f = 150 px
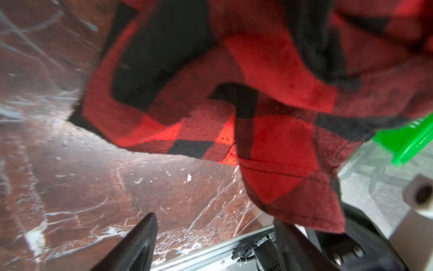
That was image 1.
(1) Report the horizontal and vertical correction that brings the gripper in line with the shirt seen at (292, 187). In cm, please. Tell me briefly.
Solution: Approximately 4.2 cm right and 2.7 cm up.
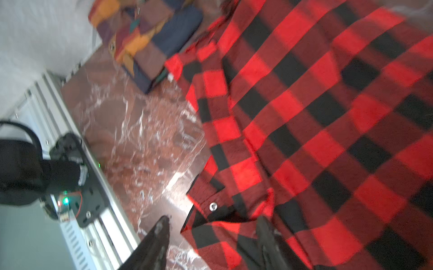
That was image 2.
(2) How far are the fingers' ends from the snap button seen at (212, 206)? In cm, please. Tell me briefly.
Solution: It's 16.2 cm.
